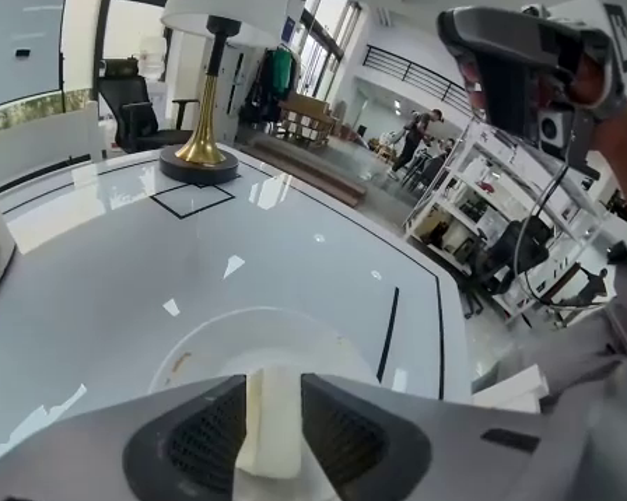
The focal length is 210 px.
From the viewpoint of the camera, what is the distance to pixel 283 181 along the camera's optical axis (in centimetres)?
41.7

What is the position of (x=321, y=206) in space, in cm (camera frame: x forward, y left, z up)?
(39.3, -1.5, 8.1)

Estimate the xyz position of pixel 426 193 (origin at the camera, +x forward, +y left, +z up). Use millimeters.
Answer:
(3068, -1686, 855)

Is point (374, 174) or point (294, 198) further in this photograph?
point (374, 174)

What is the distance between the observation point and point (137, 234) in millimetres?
176

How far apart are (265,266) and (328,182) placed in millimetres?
2975

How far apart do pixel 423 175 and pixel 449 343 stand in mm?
4547

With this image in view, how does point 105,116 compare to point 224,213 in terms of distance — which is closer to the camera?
point 224,213

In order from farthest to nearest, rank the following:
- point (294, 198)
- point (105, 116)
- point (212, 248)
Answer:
1. point (105, 116)
2. point (294, 198)
3. point (212, 248)

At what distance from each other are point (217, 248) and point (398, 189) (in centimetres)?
397.5

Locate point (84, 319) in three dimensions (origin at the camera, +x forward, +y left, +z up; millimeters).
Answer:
(96, 170, -49)

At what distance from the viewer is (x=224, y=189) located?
12.14 inches

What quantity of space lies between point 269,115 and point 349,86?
3.503 m

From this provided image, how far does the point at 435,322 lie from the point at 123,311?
36.1cm

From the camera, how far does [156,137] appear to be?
1275 millimetres

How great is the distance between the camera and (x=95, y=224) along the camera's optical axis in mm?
158

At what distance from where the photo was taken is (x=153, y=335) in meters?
0.118

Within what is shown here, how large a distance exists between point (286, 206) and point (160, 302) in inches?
9.66

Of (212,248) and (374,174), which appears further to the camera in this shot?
(374,174)

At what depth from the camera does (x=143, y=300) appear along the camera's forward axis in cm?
13.2

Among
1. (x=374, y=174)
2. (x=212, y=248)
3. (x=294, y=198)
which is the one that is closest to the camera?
(x=212, y=248)

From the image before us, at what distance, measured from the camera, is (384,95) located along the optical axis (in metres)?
5.372

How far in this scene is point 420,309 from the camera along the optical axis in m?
0.281
